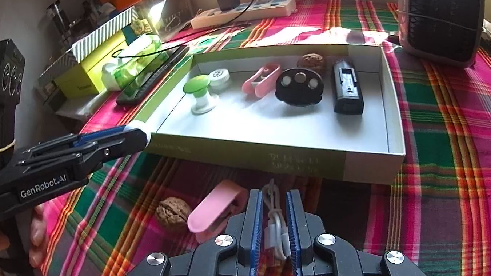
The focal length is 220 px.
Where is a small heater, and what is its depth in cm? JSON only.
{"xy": [441, 13], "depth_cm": 17.2}
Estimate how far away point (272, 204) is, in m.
0.151
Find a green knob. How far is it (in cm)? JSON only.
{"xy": [197, 86], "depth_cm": 22.3}
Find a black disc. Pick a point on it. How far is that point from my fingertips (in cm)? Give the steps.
Where the fingertips would meet: at (273, 202), depth: about 12.9 cm
Black disc: at (300, 86), depth: about 21.0 cm
Forward = object depth - fingertip depth = 21.0 - 12.9 = 8.1 cm
Right of the fingertips: about 2.6 cm
Down from the fingertips: about -8.9 cm
Straight-line distance = sqrt(forward^2 + right^2 + down^2) = sqrt(8.1^2 + 2.6^2 + (-8.9)^2) = 12.3 cm
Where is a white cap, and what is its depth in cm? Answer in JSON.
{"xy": [219, 76], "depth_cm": 25.0}
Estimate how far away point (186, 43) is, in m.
0.431
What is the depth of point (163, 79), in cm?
33.3
